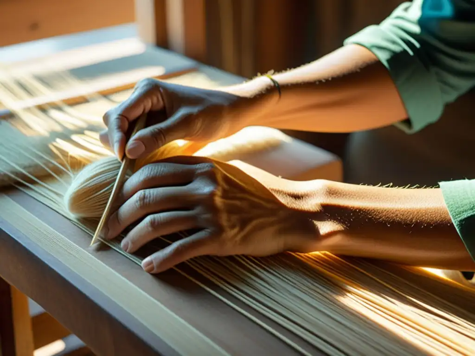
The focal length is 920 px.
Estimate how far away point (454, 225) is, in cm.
78.1
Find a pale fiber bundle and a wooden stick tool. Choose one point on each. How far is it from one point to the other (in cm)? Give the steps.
Pale fiber bundle: at (107, 168), depth ≈ 81.6 cm
Wooden stick tool: at (118, 182), depth ≈ 79.8 cm
Gap across the image ≈ 1.7 cm
Depth gap = 81.6 - 79.8 = 1.8 cm
Distance = √(gap across the image² + depth gap²) = √(1.7² + 1.8²) = 2.5 cm
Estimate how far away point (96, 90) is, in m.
1.081
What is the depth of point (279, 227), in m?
0.780
